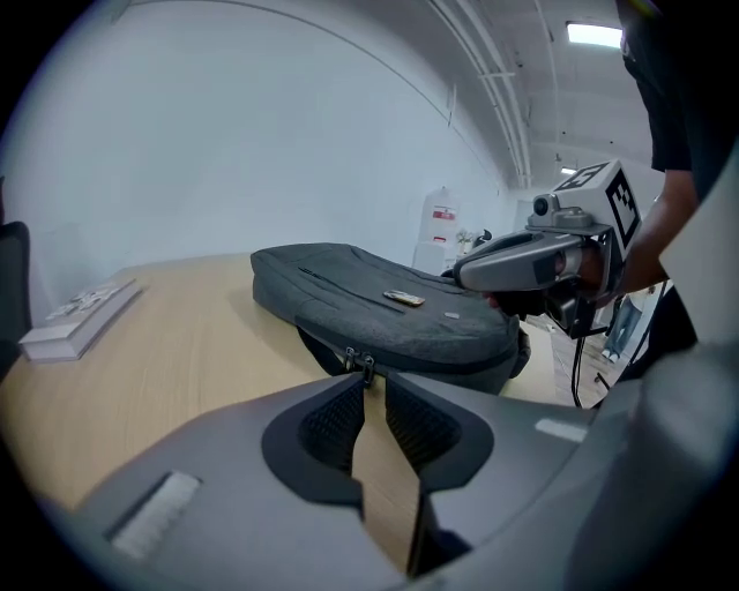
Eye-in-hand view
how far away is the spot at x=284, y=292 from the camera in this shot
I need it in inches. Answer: 8.2 in.
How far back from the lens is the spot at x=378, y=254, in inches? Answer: 48.2 in.
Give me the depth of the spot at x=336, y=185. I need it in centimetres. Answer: 84.5 cm.
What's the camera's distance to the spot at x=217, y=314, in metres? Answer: 0.224 m.
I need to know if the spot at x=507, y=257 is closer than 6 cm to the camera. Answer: No.
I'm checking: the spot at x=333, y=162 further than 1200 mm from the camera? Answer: No.
